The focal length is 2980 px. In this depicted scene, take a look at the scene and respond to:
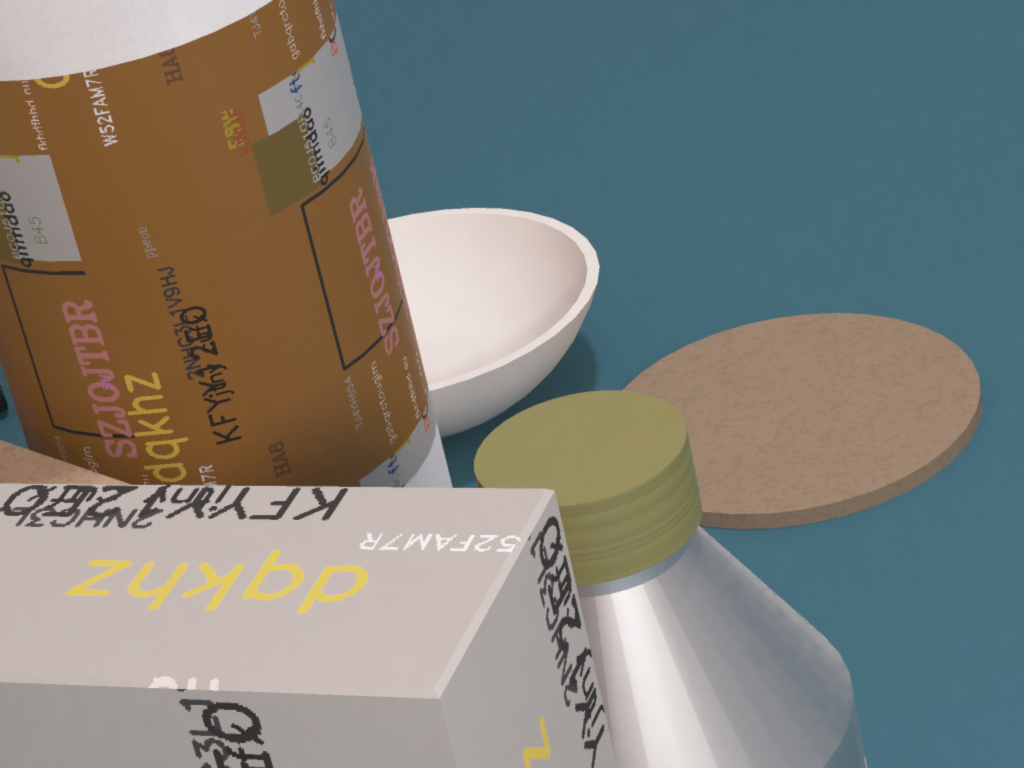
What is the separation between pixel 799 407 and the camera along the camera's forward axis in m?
0.707

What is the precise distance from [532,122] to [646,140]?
0.043m

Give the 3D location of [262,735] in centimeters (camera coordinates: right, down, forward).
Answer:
(-2.9, 4.1, 34.9)

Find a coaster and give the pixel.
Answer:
[816, 414]

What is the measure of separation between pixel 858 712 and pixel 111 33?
0.202 m

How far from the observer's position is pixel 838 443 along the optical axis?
0.689 metres

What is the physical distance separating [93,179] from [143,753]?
243 millimetres

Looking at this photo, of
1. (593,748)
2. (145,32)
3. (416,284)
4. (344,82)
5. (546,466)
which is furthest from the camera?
(416,284)

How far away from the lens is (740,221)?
2.645 feet

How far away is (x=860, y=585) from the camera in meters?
0.645

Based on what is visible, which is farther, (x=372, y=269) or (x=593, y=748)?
(x=372, y=269)

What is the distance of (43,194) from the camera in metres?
0.586

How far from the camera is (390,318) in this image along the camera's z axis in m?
0.631

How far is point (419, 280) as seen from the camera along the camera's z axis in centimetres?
78.2

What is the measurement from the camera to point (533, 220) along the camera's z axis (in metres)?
0.768

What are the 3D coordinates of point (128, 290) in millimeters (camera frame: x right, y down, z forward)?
(-76, -19, 593)

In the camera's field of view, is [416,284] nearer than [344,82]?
No

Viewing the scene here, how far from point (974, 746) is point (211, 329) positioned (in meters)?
0.173
